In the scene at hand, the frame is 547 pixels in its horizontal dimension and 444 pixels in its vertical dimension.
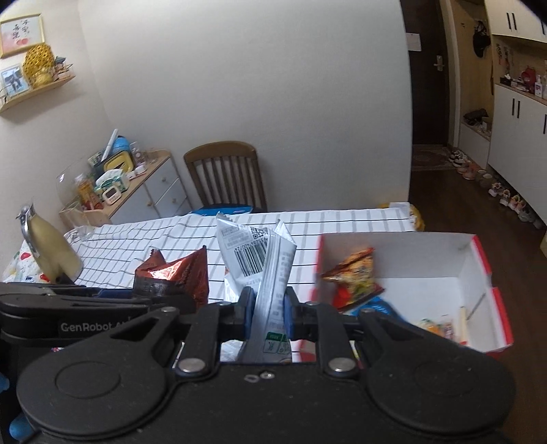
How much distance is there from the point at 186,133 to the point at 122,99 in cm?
42.1

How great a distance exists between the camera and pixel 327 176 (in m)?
1.176

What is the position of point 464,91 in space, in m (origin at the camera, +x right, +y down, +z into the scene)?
(1.910, -1.381, 1.631)

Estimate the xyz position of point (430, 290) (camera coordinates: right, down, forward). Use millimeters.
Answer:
(267, 95, 351)

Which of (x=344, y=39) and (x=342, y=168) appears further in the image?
(x=342, y=168)

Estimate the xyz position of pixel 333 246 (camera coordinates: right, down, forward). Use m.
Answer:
(0.099, 0.020, 0.381)

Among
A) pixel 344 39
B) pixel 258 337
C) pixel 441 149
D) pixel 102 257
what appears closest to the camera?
pixel 258 337

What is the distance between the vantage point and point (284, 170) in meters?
1.193

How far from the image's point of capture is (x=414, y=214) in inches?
42.43

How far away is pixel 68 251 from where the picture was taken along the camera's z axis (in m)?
0.561

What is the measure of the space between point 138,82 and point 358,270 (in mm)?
1257

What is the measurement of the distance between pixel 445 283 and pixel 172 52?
4.143ft

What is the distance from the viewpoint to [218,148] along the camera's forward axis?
1.105m

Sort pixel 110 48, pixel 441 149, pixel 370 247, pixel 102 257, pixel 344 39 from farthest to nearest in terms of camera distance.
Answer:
pixel 441 149, pixel 110 48, pixel 344 39, pixel 102 257, pixel 370 247

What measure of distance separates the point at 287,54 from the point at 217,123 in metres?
0.448

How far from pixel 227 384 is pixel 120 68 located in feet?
4.640

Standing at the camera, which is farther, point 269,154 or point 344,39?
point 269,154

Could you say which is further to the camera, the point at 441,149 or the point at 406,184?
the point at 441,149

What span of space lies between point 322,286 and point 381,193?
0.999m

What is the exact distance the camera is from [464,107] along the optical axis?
68.10 inches

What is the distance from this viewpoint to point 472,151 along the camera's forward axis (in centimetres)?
174.1

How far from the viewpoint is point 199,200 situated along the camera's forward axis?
1.354 m

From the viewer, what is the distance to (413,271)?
37.1 centimetres
